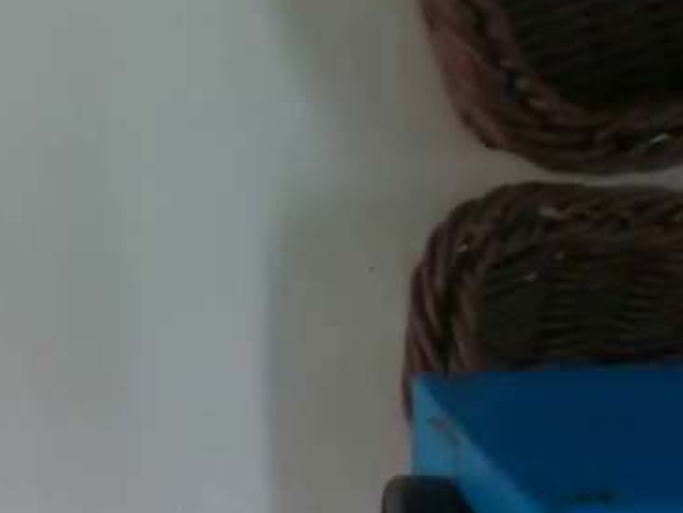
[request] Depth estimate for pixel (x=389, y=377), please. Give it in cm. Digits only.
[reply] 33.4
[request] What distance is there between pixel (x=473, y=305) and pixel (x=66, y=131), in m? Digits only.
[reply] 0.127
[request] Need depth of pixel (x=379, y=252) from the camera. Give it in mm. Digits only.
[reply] 342
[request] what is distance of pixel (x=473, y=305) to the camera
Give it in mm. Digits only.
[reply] 277
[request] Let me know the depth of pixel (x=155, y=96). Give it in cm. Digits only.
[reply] 33.1
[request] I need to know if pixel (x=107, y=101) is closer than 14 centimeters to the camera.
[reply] no
